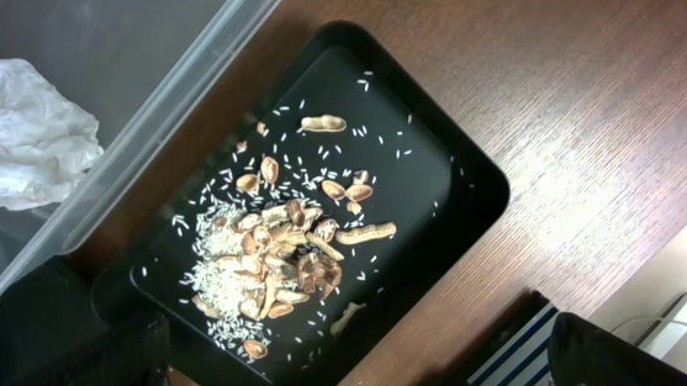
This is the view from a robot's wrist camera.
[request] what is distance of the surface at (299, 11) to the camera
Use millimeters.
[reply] approx. 297mm
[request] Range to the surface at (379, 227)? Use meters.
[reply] approx. 0.331m
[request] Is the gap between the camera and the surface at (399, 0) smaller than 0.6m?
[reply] yes
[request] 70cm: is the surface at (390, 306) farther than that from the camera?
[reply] no
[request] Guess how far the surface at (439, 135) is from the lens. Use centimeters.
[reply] approx. 31.6cm
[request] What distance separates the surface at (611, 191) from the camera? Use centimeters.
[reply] approx. 34.4cm
